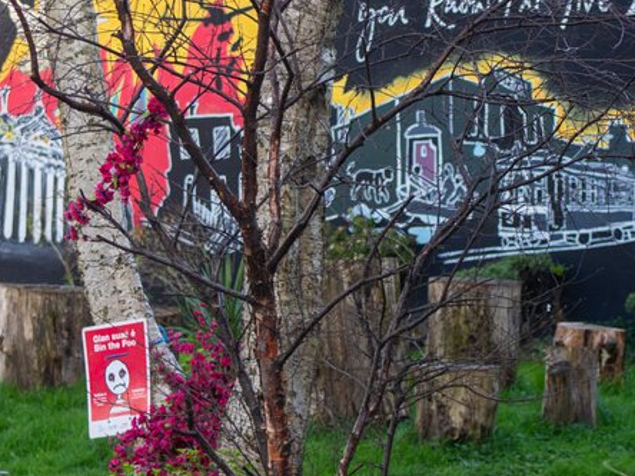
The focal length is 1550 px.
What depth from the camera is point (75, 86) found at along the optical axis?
27.6ft

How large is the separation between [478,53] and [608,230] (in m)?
10.3

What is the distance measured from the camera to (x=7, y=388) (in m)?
12.6

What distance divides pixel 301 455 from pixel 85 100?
1.60 meters

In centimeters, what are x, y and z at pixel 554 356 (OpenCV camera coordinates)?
(164, 83, 1070)

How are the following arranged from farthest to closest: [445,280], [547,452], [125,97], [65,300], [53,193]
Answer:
[53,193] > [125,97] > [65,300] > [547,452] > [445,280]

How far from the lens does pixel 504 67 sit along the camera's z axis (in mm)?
5019

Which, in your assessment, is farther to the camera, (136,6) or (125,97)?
(125,97)

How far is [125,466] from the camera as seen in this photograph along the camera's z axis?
6.68 meters

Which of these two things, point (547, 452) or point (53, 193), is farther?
point (53, 193)

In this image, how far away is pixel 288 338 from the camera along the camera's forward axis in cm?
598

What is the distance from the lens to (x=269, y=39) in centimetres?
482

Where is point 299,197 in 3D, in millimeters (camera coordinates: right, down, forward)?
(-74, -171, 6628)

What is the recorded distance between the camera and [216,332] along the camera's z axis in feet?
17.9

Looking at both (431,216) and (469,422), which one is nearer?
(469,422)

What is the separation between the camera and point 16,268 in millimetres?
19438

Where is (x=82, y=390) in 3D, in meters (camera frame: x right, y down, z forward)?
(-1.86, 1.22, 12.60)

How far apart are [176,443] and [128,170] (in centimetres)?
147

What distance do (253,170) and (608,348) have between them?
26.6ft

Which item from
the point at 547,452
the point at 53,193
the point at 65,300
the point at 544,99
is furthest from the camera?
the point at 53,193

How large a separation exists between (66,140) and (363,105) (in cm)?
898

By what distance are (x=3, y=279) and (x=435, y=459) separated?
10817 millimetres

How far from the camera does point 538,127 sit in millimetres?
5515
